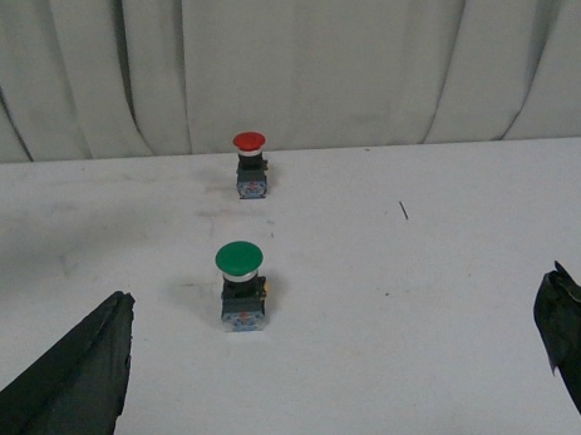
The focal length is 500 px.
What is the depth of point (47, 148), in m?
0.694
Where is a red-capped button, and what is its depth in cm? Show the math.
Location: (247, 141)
Edges: (234, 141), (265, 141)
Size in the image = 265 - 234 = 31 px
Actual size ≈ 3.6 cm
Distance = focal length × actual size / size in the image = 500 × 3.6 / 31 = 58.1 cm
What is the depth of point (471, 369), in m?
0.391
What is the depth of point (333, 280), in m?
0.482
